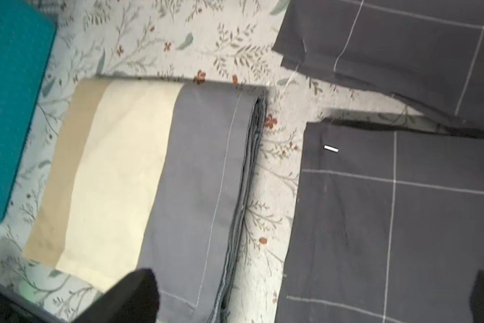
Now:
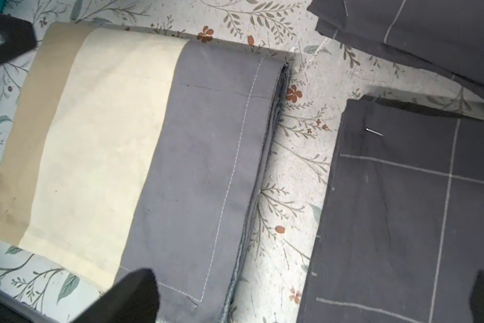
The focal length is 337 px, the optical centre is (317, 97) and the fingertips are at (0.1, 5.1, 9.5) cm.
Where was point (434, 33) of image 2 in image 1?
[374, 59]
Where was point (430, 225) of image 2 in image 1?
[380, 226]
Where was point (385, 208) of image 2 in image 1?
[342, 213]
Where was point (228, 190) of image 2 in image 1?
[216, 207]
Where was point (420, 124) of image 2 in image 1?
[366, 139]
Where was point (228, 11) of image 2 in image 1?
[216, 56]
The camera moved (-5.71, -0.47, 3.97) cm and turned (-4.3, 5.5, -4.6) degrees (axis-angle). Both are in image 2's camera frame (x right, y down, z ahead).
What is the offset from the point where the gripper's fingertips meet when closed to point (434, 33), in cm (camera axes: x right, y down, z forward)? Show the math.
Match in image 1: (374, 59)
Lens distortion: small
Without the rotation = (374, 59) rotated by (4.3, -5.5, 4.6) degrees = (345, 37)
Shift in x = 345 - 434 = -89 px
Pixels from centre = 345 - 317 = 28 px
Depth = (focal length × move right - pixels from centre × move ahead) / shift = (337 × (-5.71) - 28 × 3.97) / (-89) = (-1924.27 - 111.16) / (-89) = -2035.43 / (-89) = 22.9 cm
Right of the camera ≈ 7.9 cm
Down from the camera ≈ -4.1 cm
From the fingertips = (right, down, depth) - fingertips = (7.9, -4.1, 22.9) - (0.1, 5.1, 9.5) = (7.8, -9.2, 13.4) cm
Would the fingertips close on that exact spot? no
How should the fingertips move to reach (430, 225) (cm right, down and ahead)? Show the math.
Match in image 1: (380, 226)
Lens distortion: small
Without the rotation = (380, 226) rotated by (4.3, -5.5, 4.6) degrees = (337, 200)
Shift in x = 337 - 430 = -93 px
Pixels from centre = 337 - 317 = 20 px
Depth = (focal length × move right - pixels from centre × move ahead) / shift = (337 × (-5.71) - 20 × 3.97) / (-93) = (-1924.27 - 79.4) / (-93) = -2003.67 / (-93) = 21.5 cm
Right of the camera ≈ 7.2 cm
Down from the camera ≈ 7.6 cm
From the fingertips = (right, down, depth) - fingertips = (7.2, 7.6, 21.5) - (0.1, 5.1, 9.5) = (7.1, 2.5, 12.0) cm
Would the fingertips close on that exact spot? no
